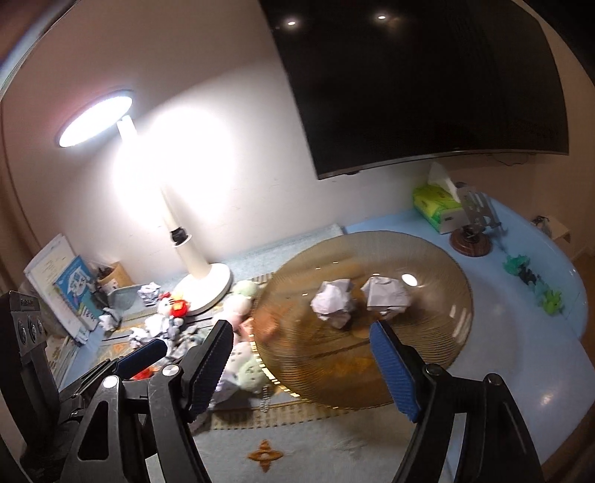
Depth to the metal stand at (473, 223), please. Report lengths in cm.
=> approx. 30.3 cm
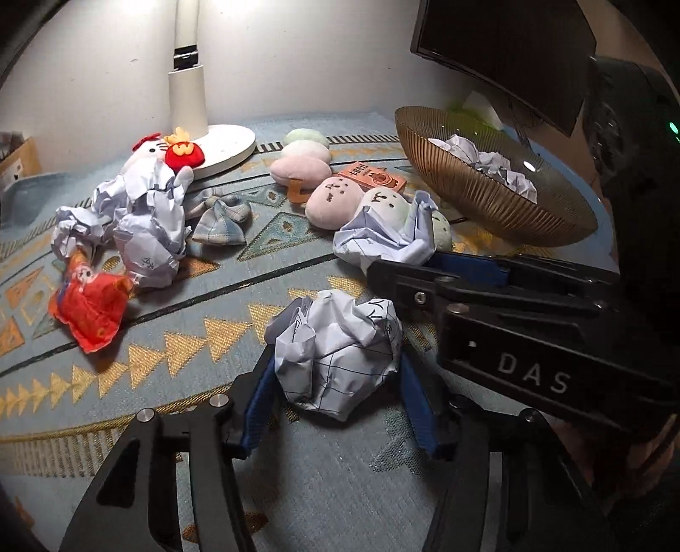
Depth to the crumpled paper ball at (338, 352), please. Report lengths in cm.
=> approx. 9.8 cm
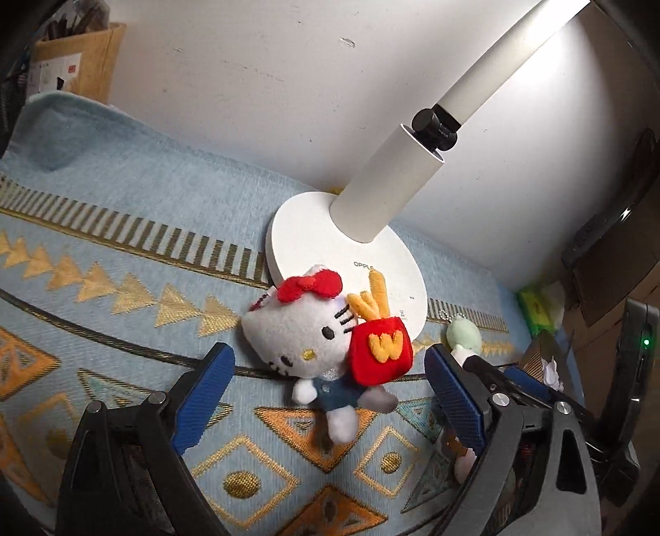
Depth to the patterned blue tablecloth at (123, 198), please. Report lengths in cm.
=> approx. 13.2 cm
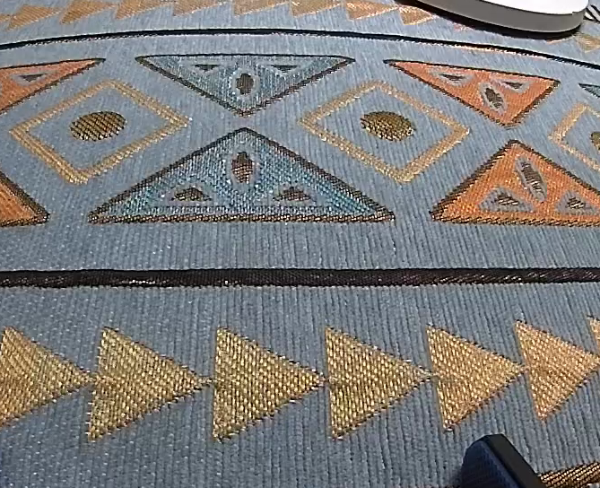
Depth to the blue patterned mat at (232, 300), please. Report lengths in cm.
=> approx. 13.3 cm
